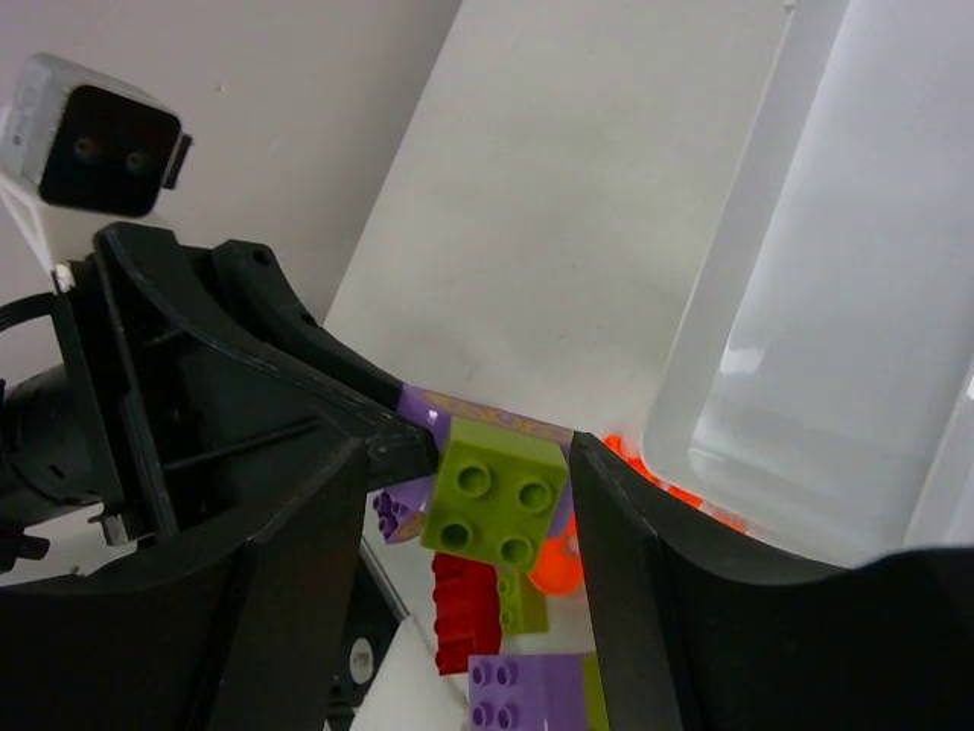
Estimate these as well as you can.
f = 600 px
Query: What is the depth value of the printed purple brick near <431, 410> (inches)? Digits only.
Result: 6.7
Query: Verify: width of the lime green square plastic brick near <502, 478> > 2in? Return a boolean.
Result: False
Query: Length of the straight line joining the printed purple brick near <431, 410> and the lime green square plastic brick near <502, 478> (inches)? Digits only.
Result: 1.2
